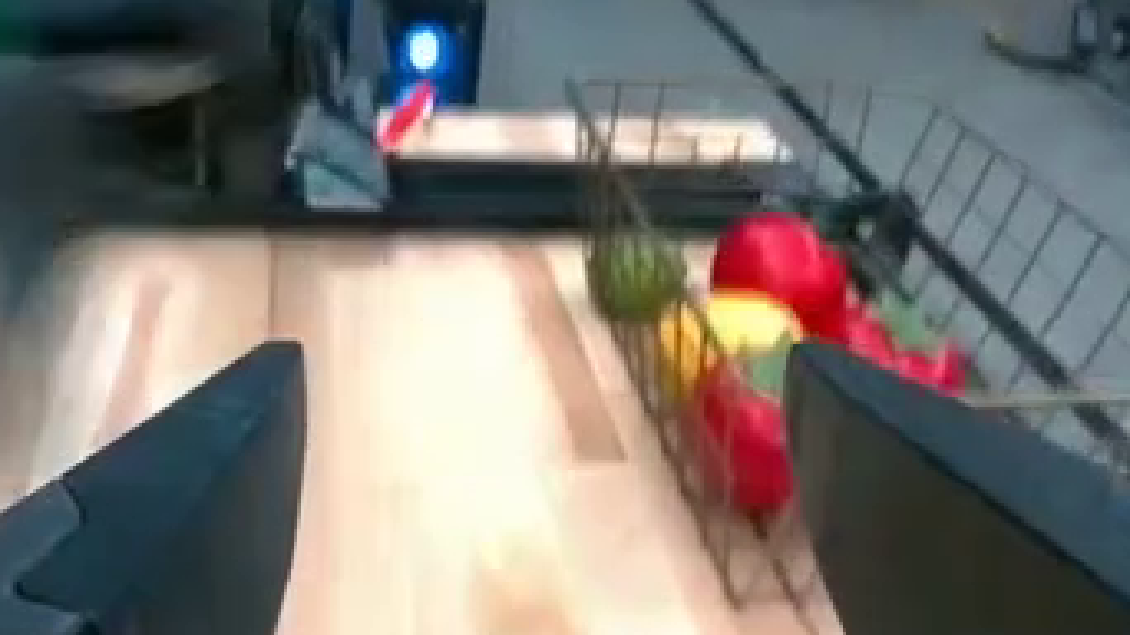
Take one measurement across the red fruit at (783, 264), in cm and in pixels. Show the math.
True span ≈ 7.1 cm
Opposite edges: (721, 237), (847, 293)
Apparent span = sqrt((847 - 721)^2 + (293 - 237)^2) = 138 px
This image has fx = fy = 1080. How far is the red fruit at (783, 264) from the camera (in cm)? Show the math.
Depth = focal length * true span / apparent span = 1080 * 7.1 / 138 = 55.6 cm
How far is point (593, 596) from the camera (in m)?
0.426
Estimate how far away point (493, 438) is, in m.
0.505
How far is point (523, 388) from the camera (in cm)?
54.0
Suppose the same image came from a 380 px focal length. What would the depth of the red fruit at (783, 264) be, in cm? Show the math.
Depth = focal length * true span / apparent span = 380 * 7.1 / 138 = 19.6 cm
